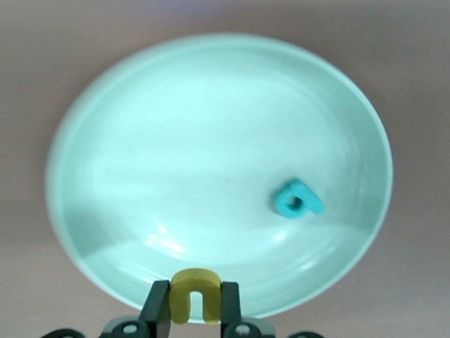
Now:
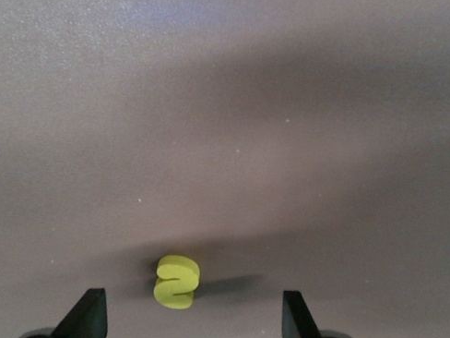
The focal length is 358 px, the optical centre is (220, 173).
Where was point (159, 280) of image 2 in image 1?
out of view
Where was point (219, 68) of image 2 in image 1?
out of view
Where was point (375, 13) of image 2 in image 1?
out of view
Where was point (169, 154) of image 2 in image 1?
out of view
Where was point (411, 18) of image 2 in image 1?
out of view
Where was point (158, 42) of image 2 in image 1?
out of view
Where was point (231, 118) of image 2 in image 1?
out of view
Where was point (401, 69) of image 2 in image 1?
out of view
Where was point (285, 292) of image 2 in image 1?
on the gripper
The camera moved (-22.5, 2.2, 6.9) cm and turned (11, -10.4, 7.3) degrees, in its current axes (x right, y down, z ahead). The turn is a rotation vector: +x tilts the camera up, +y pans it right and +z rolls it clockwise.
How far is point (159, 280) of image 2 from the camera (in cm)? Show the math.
Match in image 1: out of view, so can't triangulate
Depth ≈ 16.8 cm
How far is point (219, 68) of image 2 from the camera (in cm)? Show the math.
Match in image 1: out of view, so can't triangulate
Depth ≈ 14.2 cm
